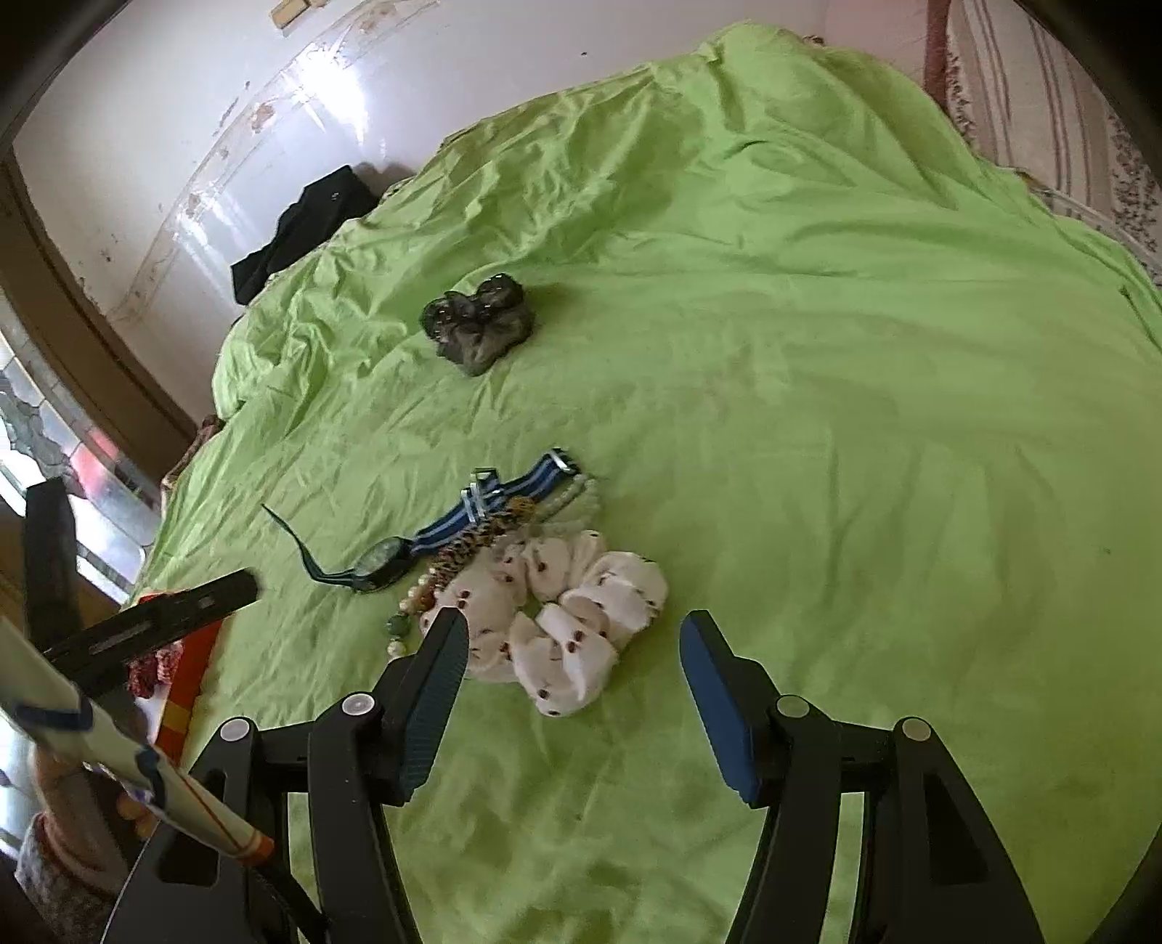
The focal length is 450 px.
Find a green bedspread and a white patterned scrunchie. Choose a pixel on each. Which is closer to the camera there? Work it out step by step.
Green bedspread: at (861, 391), depth ~ 18.0 cm
White patterned scrunchie: at (599, 595), depth ~ 15.4 cm
Depths: 15.4 < 18.0
Closer to the camera: white patterned scrunchie
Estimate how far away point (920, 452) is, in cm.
14.7
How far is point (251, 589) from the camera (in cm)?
19.7
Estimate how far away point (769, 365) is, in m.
0.219
